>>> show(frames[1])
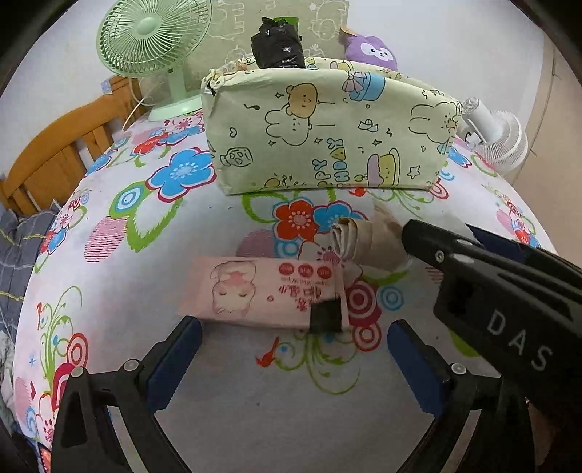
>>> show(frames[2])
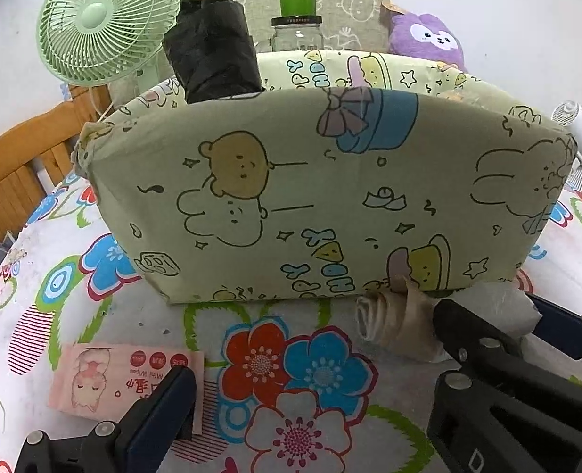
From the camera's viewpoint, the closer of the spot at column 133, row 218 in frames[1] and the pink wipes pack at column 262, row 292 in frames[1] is the pink wipes pack at column 262, row 292 in frames[1].
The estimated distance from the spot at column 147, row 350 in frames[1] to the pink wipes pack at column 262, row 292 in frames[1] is 0.08 meters.
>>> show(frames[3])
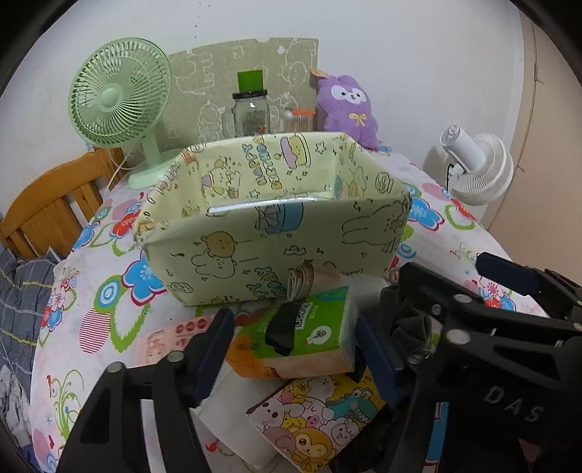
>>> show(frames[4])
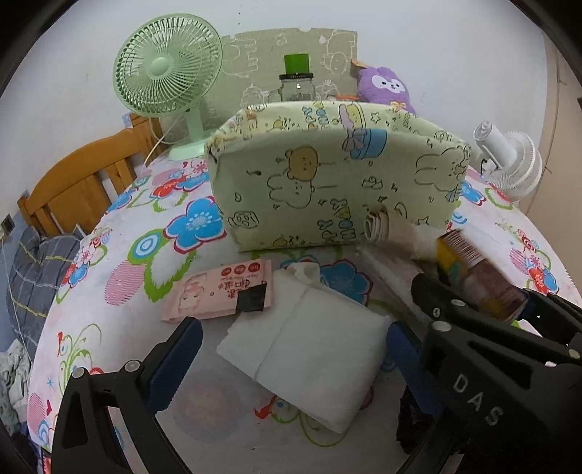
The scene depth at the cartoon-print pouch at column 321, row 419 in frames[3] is 0.09 meters.
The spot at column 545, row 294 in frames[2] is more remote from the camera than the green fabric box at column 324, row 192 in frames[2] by 0.03 meters.
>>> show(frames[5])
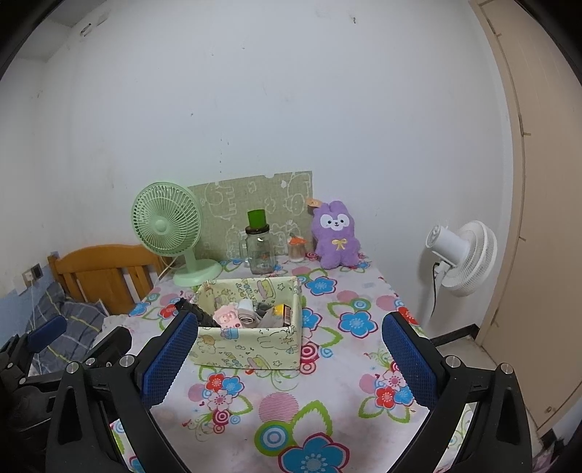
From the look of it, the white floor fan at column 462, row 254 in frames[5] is 0.61 meters from the camera.
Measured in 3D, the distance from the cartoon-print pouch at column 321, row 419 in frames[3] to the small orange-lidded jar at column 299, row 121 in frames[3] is 0.53 meters.
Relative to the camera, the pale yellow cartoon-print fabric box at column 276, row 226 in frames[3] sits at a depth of 0.13 meters.
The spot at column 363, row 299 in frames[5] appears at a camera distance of 0.50 meters.
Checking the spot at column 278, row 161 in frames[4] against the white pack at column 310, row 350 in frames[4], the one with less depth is the white pack at column 310, row 350 in frames[4].
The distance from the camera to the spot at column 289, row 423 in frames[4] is 0.10 meters.
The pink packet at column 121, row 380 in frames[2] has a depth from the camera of 0.10 meters.
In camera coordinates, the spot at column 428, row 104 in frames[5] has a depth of 0.60 meters.
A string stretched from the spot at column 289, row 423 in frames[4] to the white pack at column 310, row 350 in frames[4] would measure 0.05 meters.
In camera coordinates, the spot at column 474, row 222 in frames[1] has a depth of 0.17 meters.
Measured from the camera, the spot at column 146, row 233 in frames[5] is 0.53 meters away.
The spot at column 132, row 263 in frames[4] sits 0.19 meters from the camera.
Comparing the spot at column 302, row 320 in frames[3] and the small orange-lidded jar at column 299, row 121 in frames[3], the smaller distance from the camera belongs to the spot at column 302, row 320 in frames[3].
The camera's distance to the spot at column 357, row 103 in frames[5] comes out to 0.62 meters.
